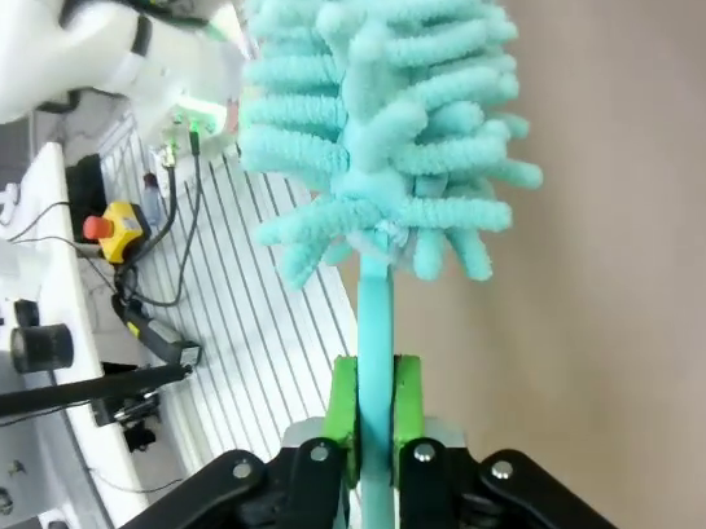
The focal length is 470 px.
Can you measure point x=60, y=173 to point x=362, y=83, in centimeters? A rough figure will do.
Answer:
approx. 87 centimeters
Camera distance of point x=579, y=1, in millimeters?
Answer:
approx. 297 millimeters
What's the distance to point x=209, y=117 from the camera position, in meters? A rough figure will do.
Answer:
approx. 0.62 meters
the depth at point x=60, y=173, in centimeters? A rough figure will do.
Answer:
approx. 75 centimeters
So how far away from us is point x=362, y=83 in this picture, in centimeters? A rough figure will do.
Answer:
approx. 10 centimeters
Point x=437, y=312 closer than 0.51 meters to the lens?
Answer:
yes
